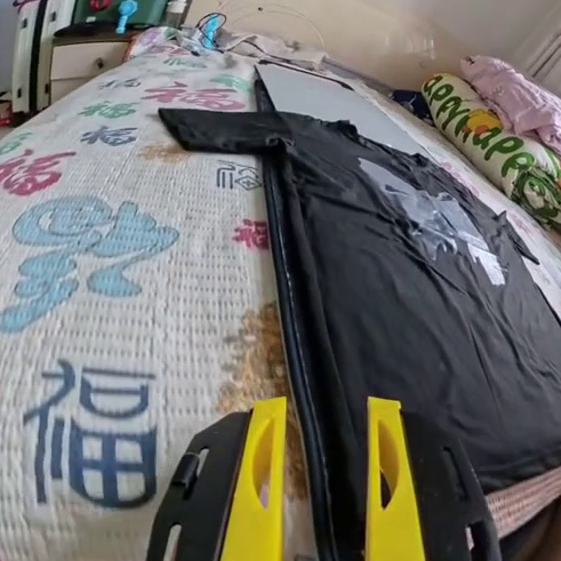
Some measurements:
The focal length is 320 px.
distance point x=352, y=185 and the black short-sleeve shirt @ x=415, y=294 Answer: Roughly 27.2cm.
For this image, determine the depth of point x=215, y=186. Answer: Roughly 49.7cm.
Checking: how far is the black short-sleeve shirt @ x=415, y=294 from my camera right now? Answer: Roughly 40.6cm.
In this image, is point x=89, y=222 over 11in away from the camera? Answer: Yes.
